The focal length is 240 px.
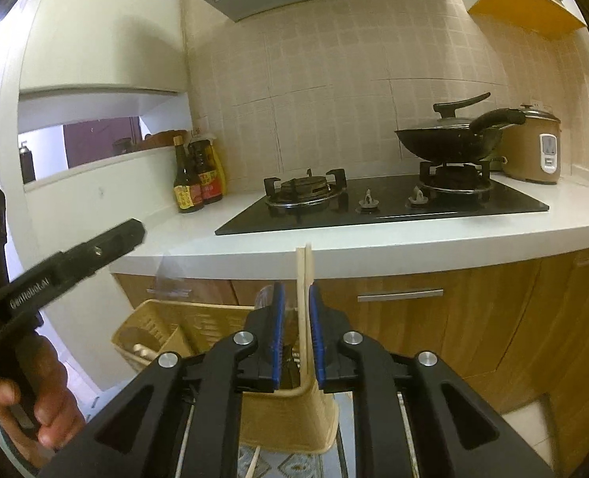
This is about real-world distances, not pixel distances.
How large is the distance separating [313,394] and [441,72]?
1.008 metres

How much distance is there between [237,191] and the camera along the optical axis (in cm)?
100.4

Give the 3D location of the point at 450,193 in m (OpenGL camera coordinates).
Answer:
(0.359, 0.102, -0.469)

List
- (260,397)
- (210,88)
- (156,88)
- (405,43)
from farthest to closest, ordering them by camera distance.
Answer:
(210,88), (156,88), (405,43), (260,397)

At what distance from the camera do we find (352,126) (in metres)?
0.795

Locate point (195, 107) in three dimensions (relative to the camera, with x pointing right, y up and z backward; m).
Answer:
(-0.434, 0.571, -0.890)

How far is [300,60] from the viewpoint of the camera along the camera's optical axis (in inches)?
28.66

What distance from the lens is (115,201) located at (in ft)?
1.845

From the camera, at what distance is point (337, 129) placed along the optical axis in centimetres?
81.1

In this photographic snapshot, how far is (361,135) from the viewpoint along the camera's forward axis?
0.801 meters

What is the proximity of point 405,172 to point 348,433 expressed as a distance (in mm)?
848

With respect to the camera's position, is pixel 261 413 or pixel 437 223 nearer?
pixel 261 413

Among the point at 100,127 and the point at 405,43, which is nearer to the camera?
the point at 405,43

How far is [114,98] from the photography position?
585mm

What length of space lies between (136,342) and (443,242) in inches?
15.46

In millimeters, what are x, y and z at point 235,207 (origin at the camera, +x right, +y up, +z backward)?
(-181, 97, -726)

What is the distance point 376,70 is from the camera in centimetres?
68.3

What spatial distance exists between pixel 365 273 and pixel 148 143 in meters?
0.889

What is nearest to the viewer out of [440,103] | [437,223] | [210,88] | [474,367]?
[437,223]

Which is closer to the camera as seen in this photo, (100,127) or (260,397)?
(260,397)

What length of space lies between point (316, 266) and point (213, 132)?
830 millimetres

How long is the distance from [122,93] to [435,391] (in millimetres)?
999

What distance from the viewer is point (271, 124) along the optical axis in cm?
85.8
